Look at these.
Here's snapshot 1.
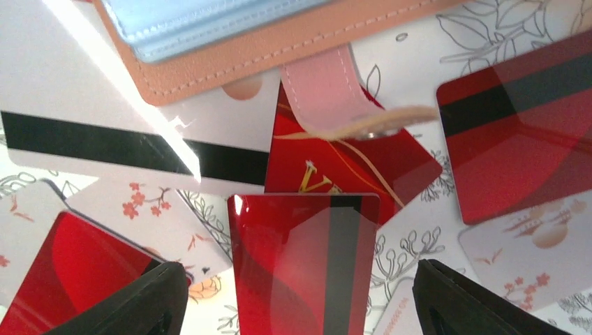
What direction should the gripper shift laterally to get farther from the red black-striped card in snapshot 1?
Left
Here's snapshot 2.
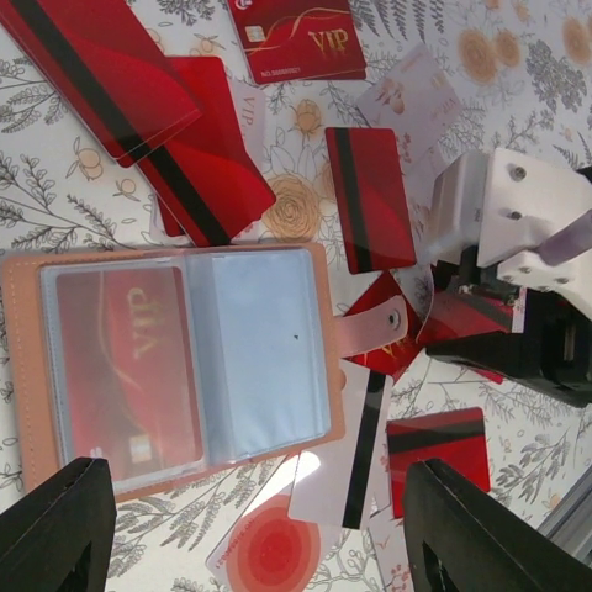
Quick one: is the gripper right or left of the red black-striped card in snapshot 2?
Right
